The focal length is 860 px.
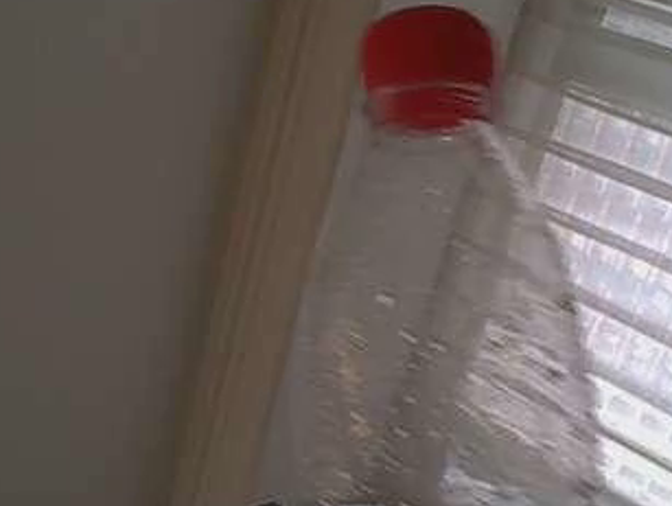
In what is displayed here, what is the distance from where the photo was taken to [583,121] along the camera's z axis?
264.2cm

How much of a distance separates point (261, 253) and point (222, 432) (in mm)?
554

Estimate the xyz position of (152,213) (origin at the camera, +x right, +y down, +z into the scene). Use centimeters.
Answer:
(-42.5, -8.8, 209.8)

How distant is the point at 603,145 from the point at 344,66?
954mm

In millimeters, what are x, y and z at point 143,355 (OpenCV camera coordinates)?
(-490, 269, 2270)

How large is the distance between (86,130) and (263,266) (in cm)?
61.3

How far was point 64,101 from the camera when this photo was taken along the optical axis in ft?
5.93

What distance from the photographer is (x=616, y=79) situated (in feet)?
8.43

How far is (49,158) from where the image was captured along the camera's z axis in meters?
1.83

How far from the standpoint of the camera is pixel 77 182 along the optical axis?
190.6cm

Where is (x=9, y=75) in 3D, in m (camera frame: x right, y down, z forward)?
(-0.595, -0.323, 1.697)

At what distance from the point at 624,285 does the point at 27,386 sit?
5.577ft

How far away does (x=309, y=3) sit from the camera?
2115 millimetres

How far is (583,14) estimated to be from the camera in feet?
8.63

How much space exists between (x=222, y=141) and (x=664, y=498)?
170.1cm

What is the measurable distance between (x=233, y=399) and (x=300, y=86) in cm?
88.4

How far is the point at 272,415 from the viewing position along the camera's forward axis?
237.4 cm

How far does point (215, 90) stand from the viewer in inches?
82.65
